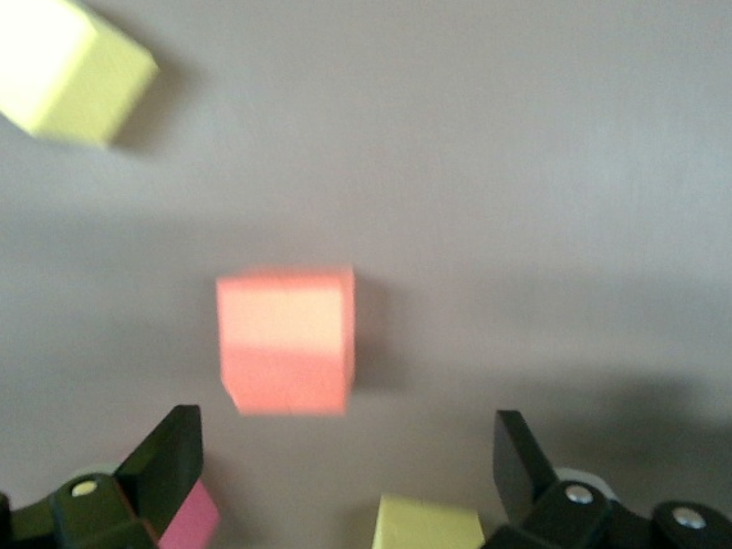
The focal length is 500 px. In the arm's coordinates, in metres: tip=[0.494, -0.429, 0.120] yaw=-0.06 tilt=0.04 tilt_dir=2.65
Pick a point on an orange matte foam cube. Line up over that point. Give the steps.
Orange matte foam cube: at (287, 319)
Spot straight below the gripper: (371, 337)
Error right in the image ≈ -0.036 m
Error up in the image ≈ 0.025 m
Image right, in the arm's axes = (cos(yaw), sin(yaw)) = (cos(-0.06), sin(-0.06)) = (0.998, -0.060)
Image up, in the arm's axes = (-sin(yaw), cos(yaw)) = (0.060, 0.998)
Move = error right * image right + error up * image up = -0.036 * (0.998, -0.060) + 0.025 * (0.060, 0.998) = (-0.034, 0.027) m
Goal = tip + move = (0.494, -0.429) + (-0.034, 0.027) = (0.460, -0.402) m
Length of the move = sqrt((-0.034)^2 + 0.027^2) = 0.043 m
Lined up to begin with (within 0.02 m)? 0.043 >= 0.02, so no
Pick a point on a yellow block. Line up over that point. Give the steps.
Yellow block: at (58, 71)
Spot straight below the gripper: (371, 337)
Error right in the image ≈ -0.139 m
Error up in the image ≈ 0.141 m
Image right, in the arm's axes = (cos(yaw), sin(yaw)) = (cos(-0.06), sin(-0.06)) = (0.998, -0.060)
Image up, in the arm's axes = (-sin(yaw), cos(yaw)) = (0.060, 0.998)
Move = error right * image right + error up * image up = -0.139 * (0.998, -0.060) + 0.141 * (0.060, 0.998) = (-0.130, 0.149) m
Goal = tip + move = (0.494, -0.429) + (-0.130, 0.149) = (0.364, -0.280) m
Length of the move = sqrt((-0.130)^2 + 0.149^2) = 0.198 m
Lined up to begin with (within 0.02 m)? 0.198 >= 0.02, so no
